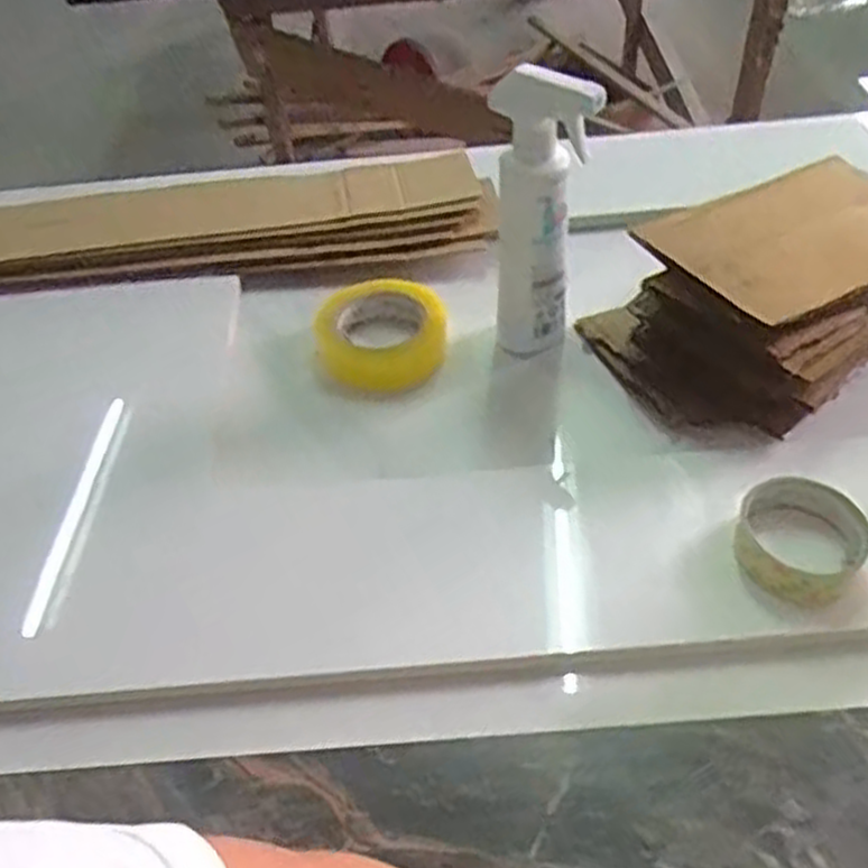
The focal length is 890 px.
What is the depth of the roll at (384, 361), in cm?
80.9
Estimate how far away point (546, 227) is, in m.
0.700
